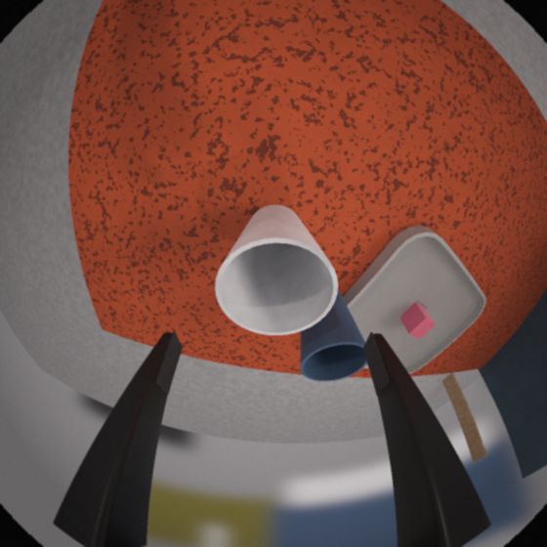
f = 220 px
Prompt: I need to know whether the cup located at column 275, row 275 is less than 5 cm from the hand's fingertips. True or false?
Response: False

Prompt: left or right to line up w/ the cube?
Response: right

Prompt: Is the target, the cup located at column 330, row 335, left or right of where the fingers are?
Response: right

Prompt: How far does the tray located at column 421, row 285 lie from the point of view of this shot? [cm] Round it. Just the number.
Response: 28

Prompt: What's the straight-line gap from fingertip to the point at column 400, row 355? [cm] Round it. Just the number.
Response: 40

